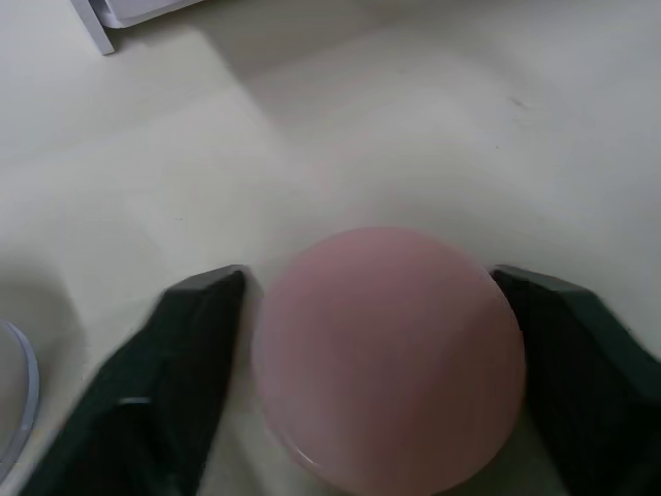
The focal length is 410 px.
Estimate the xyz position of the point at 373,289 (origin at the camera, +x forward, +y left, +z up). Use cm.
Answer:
(8.2, -0.9, -0.9)

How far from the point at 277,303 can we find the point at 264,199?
0.143 ft

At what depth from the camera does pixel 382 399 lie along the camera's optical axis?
0.231 ft

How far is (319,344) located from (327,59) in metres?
0.112

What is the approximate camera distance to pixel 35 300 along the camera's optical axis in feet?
0.339

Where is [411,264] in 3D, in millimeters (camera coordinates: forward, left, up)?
(85, -17, -4)

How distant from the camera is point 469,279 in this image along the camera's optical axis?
0.273ft

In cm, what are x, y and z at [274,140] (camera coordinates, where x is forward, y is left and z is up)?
(12.9, 1.8, 3.3)

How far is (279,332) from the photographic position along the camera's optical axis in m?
0.078

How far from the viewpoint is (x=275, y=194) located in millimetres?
118

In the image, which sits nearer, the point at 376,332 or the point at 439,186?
the point at 376,332

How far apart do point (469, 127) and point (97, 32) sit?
0.132 metres

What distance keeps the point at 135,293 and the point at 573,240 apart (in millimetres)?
113

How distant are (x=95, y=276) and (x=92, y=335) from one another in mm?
17

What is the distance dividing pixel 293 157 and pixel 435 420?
0.085 m

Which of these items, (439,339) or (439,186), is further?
(439,186)

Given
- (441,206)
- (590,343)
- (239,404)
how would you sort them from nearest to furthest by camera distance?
(590,343)
(239,404)
(441,206)

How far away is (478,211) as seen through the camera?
0.111 m

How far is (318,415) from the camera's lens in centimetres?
7.0

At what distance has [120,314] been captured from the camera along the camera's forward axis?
100mm

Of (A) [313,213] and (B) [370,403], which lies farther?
(A) [313,213]

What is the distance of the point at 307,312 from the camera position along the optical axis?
0.262 feet

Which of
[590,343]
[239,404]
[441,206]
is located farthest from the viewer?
[441,206]
